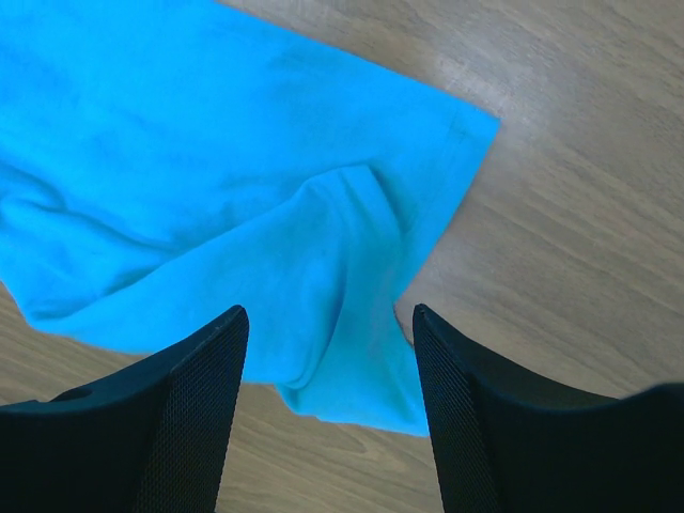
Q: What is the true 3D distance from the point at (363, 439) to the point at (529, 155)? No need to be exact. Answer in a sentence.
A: In the real scene, the point at (363, 439) and the point at (529, 155) are separated by 186 mm, point to point.
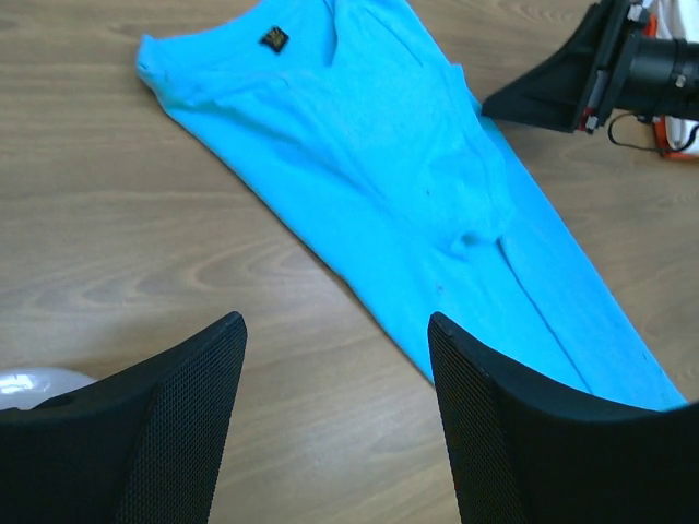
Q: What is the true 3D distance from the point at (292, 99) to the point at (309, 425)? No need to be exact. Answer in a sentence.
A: In the real scene, the point at (292, 99) and the point at (309, 425) are separated by 227 mm, point to point.
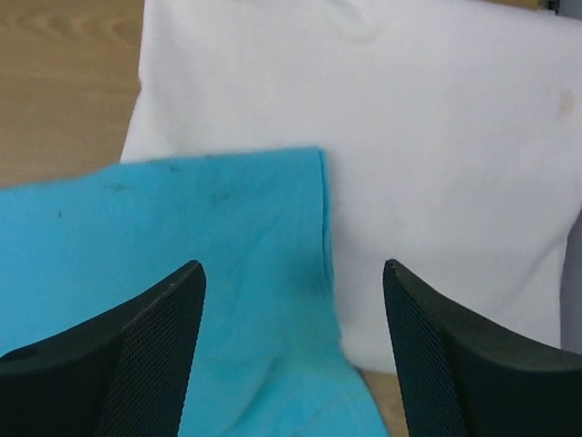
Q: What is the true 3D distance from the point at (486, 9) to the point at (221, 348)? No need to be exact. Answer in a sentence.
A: In the real scene, the point at (486, 9) and the point at (221, 348) are separated by 231 mm, point to point.
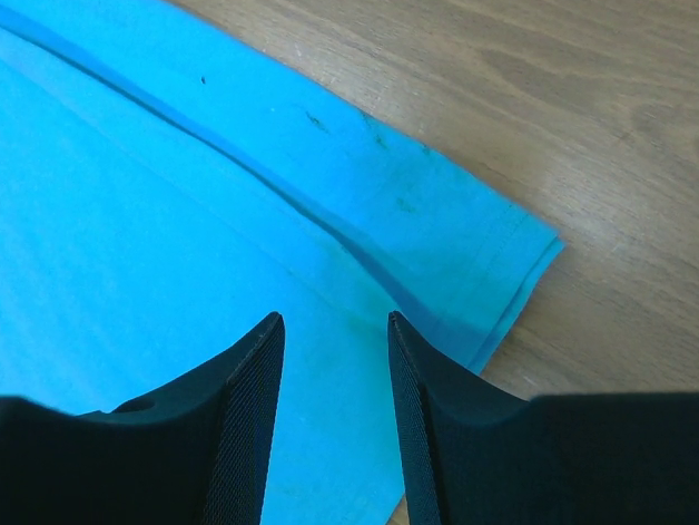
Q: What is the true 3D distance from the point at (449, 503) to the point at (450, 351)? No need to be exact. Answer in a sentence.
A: In the real scene, the point at (449, 503) and the point at (450, 351) are separated by 119 mm, point to point.
